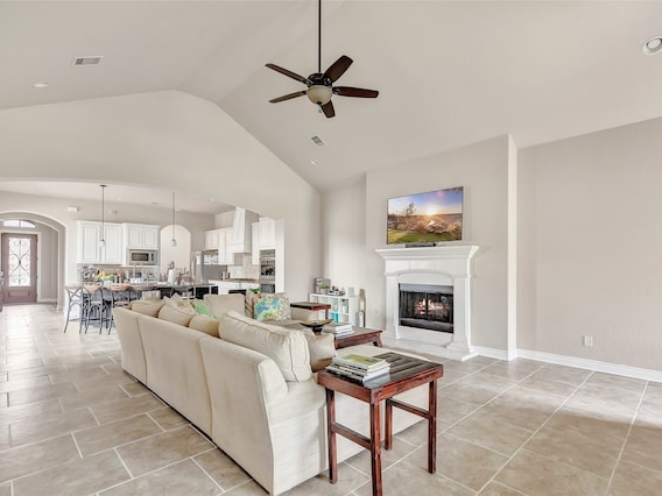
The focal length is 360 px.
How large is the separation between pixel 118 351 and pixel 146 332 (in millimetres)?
2647

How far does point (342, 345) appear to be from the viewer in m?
3.94

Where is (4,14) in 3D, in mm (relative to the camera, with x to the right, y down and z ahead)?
(-2138, -1532, 2476)

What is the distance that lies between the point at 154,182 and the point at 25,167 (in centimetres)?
158

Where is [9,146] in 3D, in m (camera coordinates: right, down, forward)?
(-4.18, -1.33, 4.93)

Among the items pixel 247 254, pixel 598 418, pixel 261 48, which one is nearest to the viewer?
pixel 598 418

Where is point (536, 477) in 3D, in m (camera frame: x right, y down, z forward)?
(1.29, 1.44, 2.23)

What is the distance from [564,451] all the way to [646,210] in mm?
3154

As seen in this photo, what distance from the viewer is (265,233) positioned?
8605mm

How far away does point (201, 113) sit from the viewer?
6366 millimetres

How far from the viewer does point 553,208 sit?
15.7 ft

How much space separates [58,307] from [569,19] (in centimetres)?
1325

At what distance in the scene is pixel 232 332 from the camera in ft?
8.38

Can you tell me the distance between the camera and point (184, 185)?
6.37 m

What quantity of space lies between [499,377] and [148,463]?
142 inches

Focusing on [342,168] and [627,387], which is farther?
[342,168]

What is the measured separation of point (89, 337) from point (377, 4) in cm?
710

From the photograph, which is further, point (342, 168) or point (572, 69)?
point (342, 168)

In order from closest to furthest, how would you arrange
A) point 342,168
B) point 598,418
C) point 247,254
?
point 598,418 < point 342,168 < point 247,254

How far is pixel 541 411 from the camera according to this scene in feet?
10.6

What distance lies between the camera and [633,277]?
4152 millimetres

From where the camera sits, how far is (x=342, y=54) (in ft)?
14.8

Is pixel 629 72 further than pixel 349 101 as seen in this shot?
No
